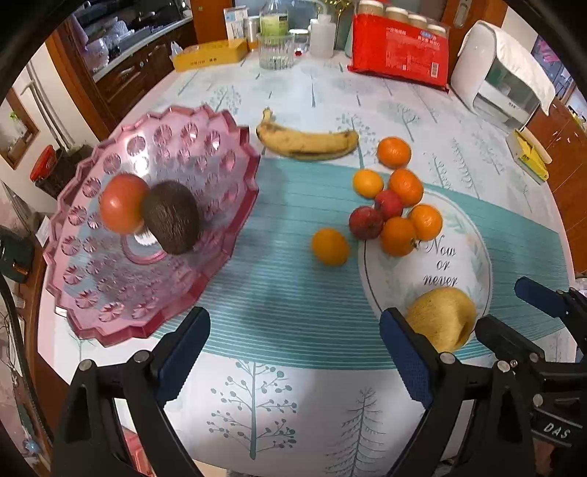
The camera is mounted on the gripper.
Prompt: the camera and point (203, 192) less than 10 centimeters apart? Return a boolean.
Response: false

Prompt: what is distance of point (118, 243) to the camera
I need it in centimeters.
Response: The depth is 22 centimeters.

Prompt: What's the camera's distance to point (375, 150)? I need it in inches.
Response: 11 inches.

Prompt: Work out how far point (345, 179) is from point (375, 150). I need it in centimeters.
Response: 8 centimeters

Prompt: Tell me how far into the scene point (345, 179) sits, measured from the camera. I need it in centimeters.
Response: Estimated at 26 centimeters.

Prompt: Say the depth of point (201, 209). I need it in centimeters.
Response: I'd estimate 22 centimeters.

